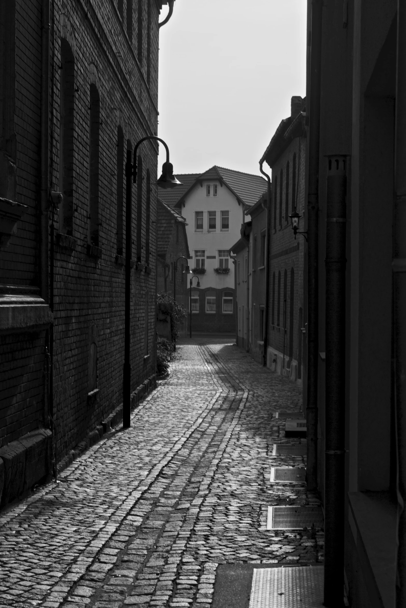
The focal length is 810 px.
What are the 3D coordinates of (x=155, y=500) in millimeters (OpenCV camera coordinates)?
(-437, 1812, 7508)

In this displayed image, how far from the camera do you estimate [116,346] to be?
1322 cm

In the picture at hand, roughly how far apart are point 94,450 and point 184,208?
188 feet

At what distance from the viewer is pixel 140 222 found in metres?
16.9

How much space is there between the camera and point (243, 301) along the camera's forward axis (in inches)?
1770

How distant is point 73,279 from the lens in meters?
9.46

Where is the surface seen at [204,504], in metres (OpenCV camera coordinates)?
(0.02, 1.79, 7.25)

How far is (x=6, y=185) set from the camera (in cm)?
659

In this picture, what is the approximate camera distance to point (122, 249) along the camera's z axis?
45.8 ft

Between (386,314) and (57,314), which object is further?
(57,314)

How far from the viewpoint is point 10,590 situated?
480 cm

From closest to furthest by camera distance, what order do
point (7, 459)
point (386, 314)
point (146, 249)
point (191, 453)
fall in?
1. point (386, 314)
2. point (7, 459)
3. point (191, 453)
4. point (146, 249)

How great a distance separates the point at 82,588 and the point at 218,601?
2.81ft

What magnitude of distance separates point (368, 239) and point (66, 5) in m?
6.11

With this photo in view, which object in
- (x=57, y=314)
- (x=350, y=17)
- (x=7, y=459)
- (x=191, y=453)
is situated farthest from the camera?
(x=191, y=453)

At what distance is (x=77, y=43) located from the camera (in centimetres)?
958

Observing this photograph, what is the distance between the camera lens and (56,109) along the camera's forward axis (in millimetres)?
8469

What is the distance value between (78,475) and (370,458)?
499cm

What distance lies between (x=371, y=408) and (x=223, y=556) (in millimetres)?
2088

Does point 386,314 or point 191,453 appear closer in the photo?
point 386,314

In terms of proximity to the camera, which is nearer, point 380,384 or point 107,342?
point 380,384

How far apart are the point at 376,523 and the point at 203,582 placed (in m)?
1.74

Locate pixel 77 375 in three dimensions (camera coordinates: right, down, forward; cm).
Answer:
(-150, 85, 976)
